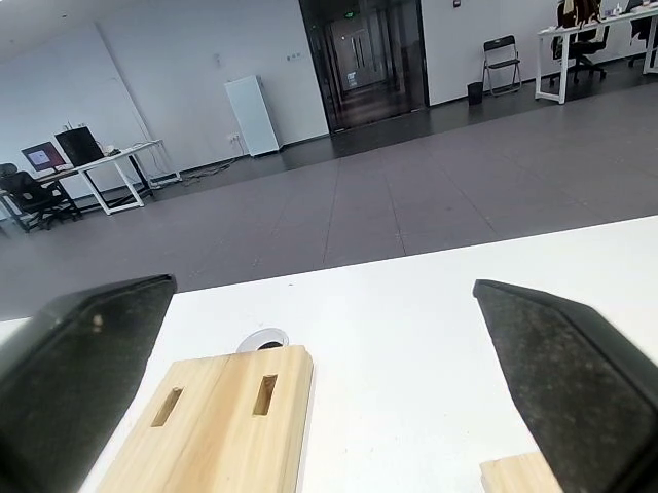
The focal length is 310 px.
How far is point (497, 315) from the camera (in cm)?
8.5
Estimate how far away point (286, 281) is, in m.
0.438
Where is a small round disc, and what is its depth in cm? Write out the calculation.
Location: (269, 339)
Endpoints: (241, 342), (287, 335)
Apparent size = sqrt((287 - 241)^2 + (342 - 335)^2) = 47 px
Real size ≈ 5.2 cm
Depth = focal length * real size / apparent size = 310 * 5.2 / 47 = 34.3 cm
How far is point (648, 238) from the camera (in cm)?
32.9
